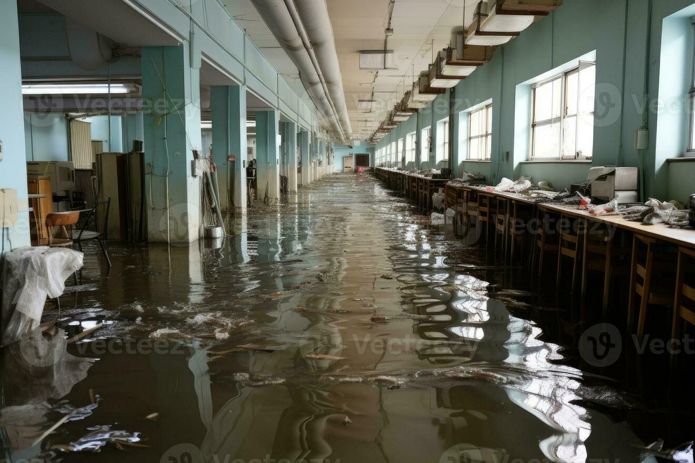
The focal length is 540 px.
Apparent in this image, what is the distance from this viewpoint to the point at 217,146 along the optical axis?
1109 centimetres

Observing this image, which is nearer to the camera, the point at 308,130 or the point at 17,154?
the point at 17,154

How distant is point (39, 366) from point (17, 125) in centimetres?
162

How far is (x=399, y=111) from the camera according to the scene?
16169 mm

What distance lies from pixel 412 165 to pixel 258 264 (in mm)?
16535

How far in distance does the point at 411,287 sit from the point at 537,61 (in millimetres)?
4952

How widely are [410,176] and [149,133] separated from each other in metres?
9.65

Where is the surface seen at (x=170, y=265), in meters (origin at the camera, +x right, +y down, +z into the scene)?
(-1.89, 0.36, 5.81)

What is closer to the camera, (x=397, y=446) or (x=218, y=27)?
(x=397, y=446)

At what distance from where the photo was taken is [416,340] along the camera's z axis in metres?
3.30

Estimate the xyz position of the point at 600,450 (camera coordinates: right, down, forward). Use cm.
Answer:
(98, 85, 206)

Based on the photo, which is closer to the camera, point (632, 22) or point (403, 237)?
point (632, 22)

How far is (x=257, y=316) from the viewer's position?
382 cm

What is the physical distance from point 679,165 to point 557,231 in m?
1.29

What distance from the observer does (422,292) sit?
179 inches

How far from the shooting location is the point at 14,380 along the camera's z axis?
2.77 m

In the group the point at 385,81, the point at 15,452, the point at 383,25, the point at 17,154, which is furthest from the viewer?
the point at 385,81

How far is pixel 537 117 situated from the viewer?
339 inches

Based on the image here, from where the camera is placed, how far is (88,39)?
27.2 ft

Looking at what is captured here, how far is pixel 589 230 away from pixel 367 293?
1.94m

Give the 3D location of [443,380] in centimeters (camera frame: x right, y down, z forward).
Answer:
(48, 75, 269)

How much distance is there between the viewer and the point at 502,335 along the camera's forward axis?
343cm

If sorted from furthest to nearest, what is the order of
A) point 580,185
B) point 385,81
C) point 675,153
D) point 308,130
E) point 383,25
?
1. point 308,130
2. point 385,81
3. point 383,25
4. point 580,185
5. point 675,153
